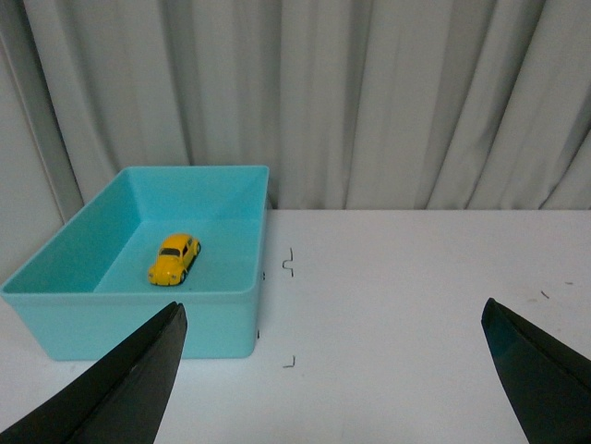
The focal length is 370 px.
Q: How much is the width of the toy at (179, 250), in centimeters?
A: The toy at (179, 250) measures 4.5 cm across.
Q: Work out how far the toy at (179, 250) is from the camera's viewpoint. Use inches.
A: Along the camera's viewing axis, the toy at (179, 250) is 19.3 in out.
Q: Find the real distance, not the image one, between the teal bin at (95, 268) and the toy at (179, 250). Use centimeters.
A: As the crow flies, the teal bin at (95, 268) to the toy at (179, 250) is 12.0 cm.
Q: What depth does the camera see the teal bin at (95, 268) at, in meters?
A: Relative to the camera, the teal bin at (95, 268) sits at a depth of 0.496 m.
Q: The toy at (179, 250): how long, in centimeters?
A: In real life, the toy at (179, 250) is about 7.7 cm long.
